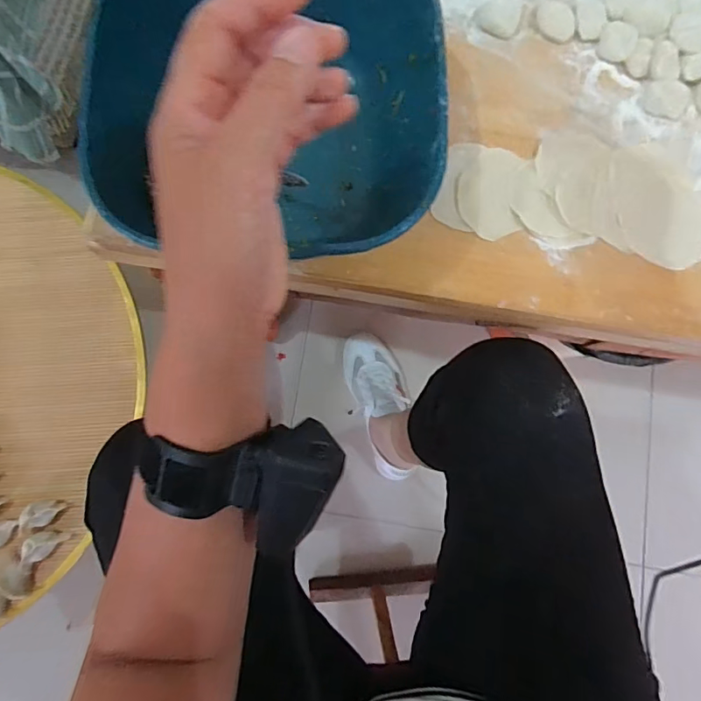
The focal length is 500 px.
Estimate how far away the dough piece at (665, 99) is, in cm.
38.0
